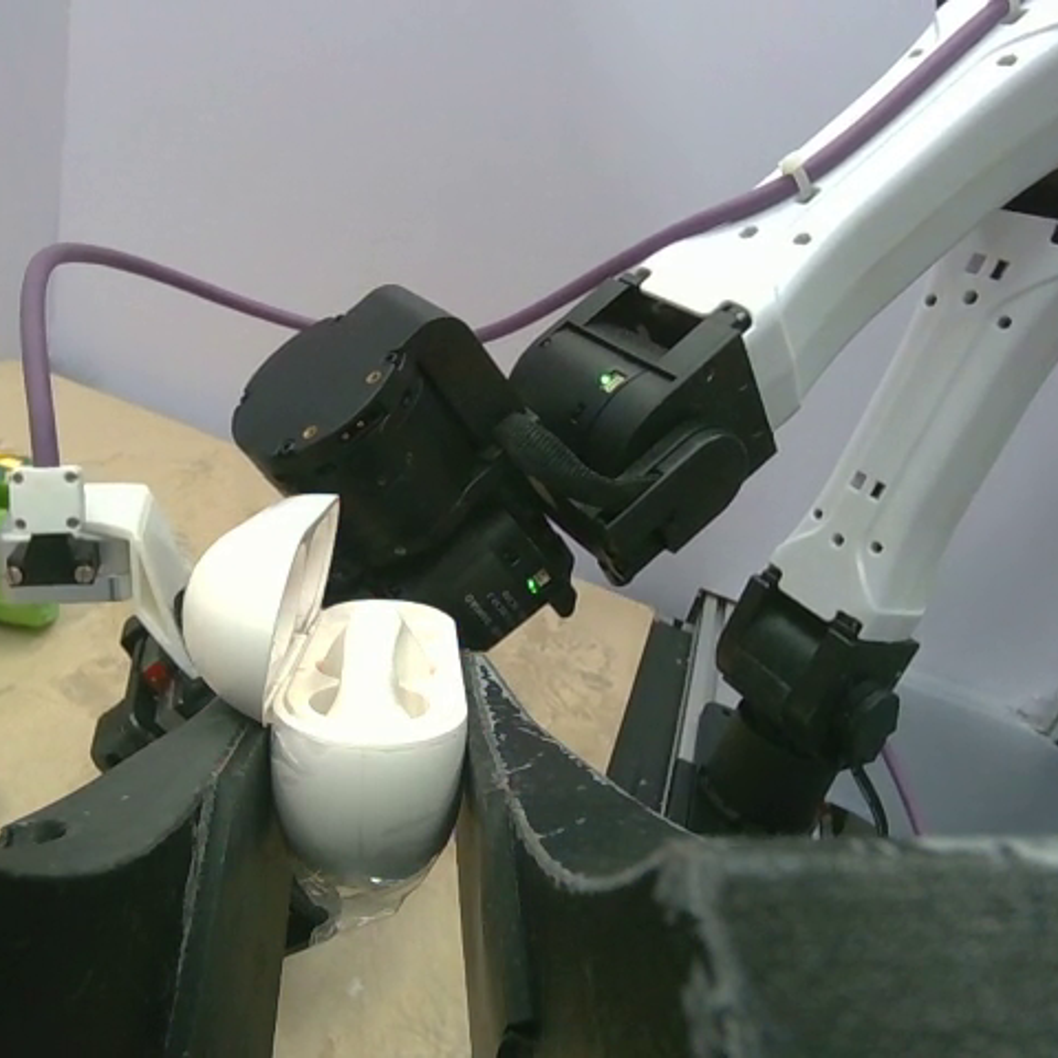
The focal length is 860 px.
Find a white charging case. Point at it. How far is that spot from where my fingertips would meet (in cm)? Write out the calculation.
Where the fingertips would meet: at (378, 677), depth ≈ 14.8 cm
White charging case: at (355, 684), depth ≈ 10.5 cm
Forward = object depth - fingertip depth = 10.5 - 14.8 = -4.3 cm
Right of the fingertips ≈ 0.0 cm
Down from the fingertips ≈ -0.6 cm
Distance = √(forward² + right² + down²) = √((-4.3)² + 0.0² + (-0.6)²) = 4.3 cm
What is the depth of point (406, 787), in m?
0.096
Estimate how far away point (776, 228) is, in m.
0.287
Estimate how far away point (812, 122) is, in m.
0.621
